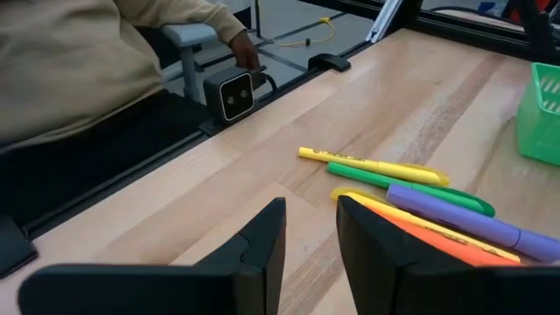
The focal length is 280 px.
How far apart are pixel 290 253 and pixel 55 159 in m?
0.431

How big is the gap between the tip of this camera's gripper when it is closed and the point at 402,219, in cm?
13.8

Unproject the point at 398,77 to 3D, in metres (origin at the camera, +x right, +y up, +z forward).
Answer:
(0.167, 0.115, 0.403)

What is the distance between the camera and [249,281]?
1.82 inches

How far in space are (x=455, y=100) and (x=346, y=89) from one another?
0.138 meters

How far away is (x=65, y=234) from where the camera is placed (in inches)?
8.41

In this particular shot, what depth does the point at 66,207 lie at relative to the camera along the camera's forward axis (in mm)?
231

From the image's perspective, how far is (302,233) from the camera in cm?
21.7

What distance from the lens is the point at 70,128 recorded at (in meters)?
0.466

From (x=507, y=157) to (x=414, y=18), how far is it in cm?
36.3

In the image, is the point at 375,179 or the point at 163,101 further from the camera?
the point at 163,101

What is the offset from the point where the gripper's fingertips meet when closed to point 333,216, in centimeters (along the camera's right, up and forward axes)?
(3.2, -2.8, 11.9)

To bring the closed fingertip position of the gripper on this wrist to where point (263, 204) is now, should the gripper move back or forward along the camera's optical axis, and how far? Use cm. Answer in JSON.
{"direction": "forward", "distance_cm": 12.7}

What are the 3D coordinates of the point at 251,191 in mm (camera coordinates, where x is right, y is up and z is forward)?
(-25, -29, 246)

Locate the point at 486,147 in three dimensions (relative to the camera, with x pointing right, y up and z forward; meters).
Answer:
(0.213, 0.011, 0.293)

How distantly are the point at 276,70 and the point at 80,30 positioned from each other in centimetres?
169.6

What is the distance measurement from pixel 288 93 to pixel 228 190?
170 mm

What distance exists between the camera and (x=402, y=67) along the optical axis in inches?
16.82

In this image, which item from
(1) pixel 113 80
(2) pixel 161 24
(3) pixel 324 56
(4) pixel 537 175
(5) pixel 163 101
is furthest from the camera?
(2) pixel 161 24

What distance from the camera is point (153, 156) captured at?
276 mm

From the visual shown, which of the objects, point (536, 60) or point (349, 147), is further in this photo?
point (536, 60)

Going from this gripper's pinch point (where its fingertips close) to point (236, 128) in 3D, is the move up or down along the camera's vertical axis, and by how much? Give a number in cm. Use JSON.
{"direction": "up", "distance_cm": 5.1}

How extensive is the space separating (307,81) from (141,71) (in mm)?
356

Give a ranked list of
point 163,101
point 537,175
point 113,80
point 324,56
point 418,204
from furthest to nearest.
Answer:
point 163,101, point 113,80, point 324,56, point 537,175, point 418,204

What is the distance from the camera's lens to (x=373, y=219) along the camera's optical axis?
0.084 metres

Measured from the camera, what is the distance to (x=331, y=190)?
9.78 inches

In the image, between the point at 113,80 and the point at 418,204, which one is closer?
the point at 418,204
